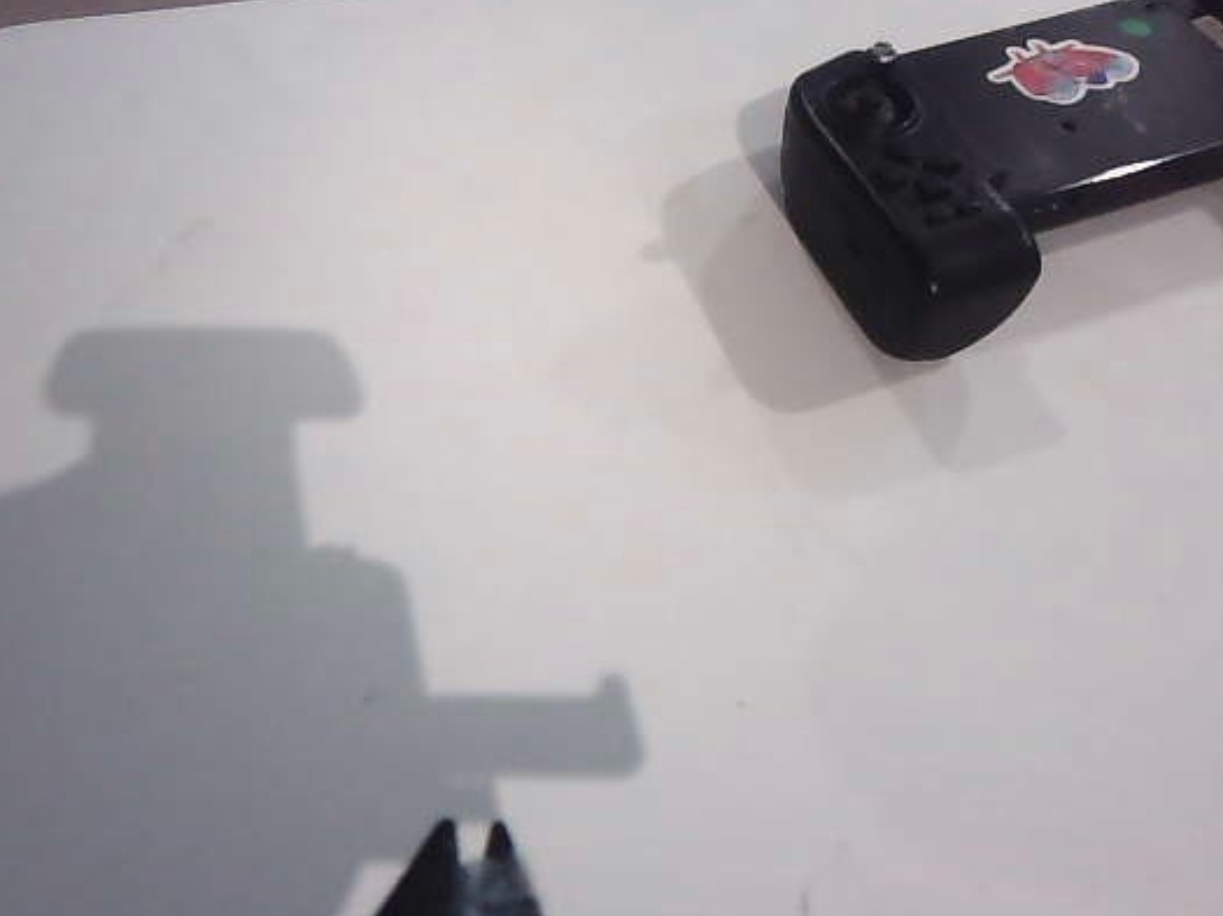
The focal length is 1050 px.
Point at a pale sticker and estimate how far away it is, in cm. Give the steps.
Pixel: (1058, 71)
Endpoints: (993, 69), (1135, 77)
Apparent size = √((1135 - 993)² + (77 - 69)²) = 142 px
True size ≈ 4.6 cm
Depth = focal length × true size / apparent size = 1050 × 4.6 / 142 = 34.0 cm
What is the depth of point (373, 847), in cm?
25.0
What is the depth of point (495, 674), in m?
0.273
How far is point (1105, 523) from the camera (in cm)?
29.3
